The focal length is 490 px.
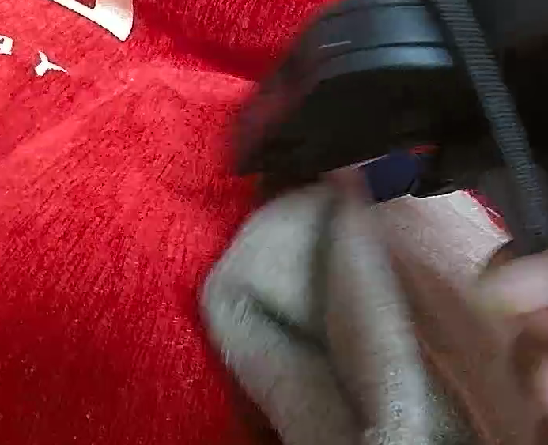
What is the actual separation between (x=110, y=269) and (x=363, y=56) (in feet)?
0.357

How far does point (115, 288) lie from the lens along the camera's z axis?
0.149 m

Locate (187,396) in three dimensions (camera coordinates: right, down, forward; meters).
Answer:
(-0.025, 0.046, 0.126)

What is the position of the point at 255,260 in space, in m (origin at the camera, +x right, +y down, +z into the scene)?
(-0.005, 0.011, 0.140)

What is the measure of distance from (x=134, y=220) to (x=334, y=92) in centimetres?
11.0

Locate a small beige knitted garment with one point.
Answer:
[368,376]

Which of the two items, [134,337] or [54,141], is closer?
[134,337]

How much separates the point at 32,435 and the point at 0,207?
10.3cm

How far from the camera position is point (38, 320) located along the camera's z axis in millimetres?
130

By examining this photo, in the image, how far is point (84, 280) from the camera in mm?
148

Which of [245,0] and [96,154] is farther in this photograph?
[245,0]

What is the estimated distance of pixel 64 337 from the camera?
0.419ft

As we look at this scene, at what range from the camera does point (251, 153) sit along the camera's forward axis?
0.126 metres

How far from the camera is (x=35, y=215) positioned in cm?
17.0

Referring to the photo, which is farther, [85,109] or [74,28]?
[74,28]

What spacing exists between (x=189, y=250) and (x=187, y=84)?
19.5cm

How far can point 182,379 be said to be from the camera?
13.0 centimetres

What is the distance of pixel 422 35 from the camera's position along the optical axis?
0.080m
